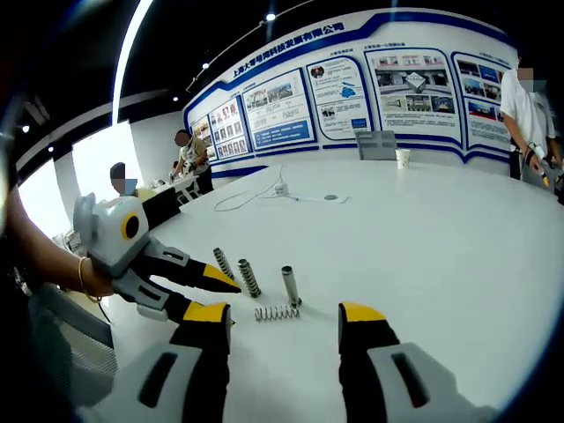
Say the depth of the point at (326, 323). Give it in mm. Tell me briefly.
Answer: The point at (326, 323) sits 174 millimetres from the camera.
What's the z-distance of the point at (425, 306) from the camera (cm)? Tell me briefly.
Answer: From the viewpoint of this photo, the point at (425, 306) is 14.9 centimetres away.
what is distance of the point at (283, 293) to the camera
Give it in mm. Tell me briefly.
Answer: The depth of the point at (283, 293) is 230 millimetres.
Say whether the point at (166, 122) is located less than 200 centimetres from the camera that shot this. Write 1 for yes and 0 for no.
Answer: 0
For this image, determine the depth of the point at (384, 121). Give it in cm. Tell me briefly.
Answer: The point at (384, 121) is at a depth of 160.2 centimetres.
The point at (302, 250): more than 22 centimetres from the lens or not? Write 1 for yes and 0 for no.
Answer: 1
